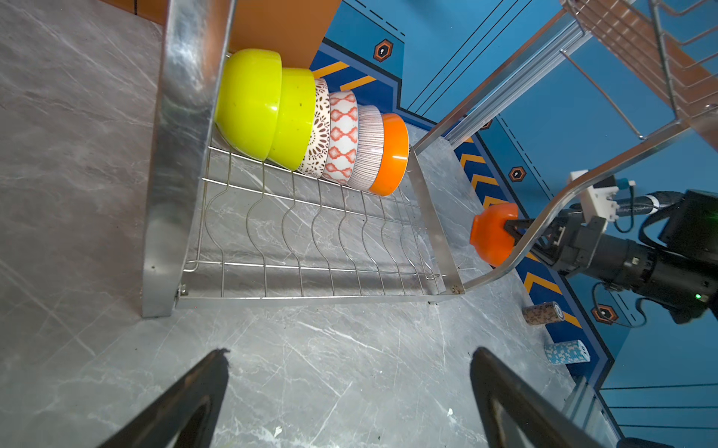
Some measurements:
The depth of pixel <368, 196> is 18 in.
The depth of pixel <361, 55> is 21 in.
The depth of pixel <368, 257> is 15 in.
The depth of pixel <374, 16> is 19 in.
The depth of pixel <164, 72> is 4 in.
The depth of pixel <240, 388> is 9 in.
